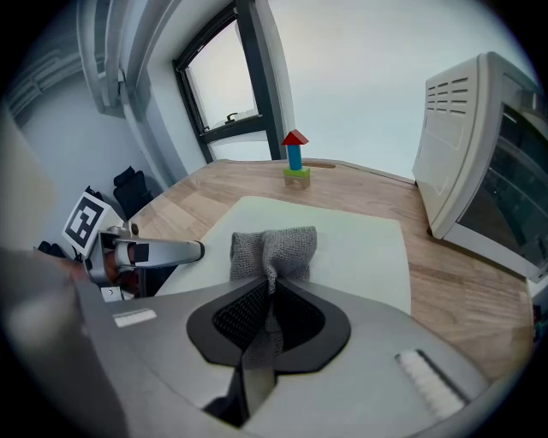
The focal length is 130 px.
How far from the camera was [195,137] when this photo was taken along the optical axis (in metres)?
1.08

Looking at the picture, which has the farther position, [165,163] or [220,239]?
[165,163]

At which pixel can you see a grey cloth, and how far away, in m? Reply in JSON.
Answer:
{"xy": [274, 249], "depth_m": 0.106}

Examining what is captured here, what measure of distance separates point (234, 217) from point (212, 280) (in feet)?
0.31

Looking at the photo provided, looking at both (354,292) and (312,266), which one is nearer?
(354,292)

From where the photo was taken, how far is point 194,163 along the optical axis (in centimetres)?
117.1

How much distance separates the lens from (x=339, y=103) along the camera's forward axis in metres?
0.48

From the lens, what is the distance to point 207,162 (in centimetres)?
126.6

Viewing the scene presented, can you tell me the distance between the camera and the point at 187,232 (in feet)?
0.91

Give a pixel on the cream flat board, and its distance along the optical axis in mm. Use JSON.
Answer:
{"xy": [360, 244], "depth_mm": 117}

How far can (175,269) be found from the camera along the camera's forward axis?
136 mm

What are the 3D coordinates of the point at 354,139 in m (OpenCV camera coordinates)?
(0.428, -0.401, 0.560)

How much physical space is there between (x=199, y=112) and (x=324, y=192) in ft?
4.75

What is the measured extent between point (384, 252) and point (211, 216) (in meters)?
0.34

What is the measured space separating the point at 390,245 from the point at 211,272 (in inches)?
7.61

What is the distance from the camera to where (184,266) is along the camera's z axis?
0.449 feet

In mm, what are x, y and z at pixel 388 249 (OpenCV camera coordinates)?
(116, 35, 104)

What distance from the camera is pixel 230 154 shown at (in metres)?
1.10

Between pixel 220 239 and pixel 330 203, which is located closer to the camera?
pixel 220 239
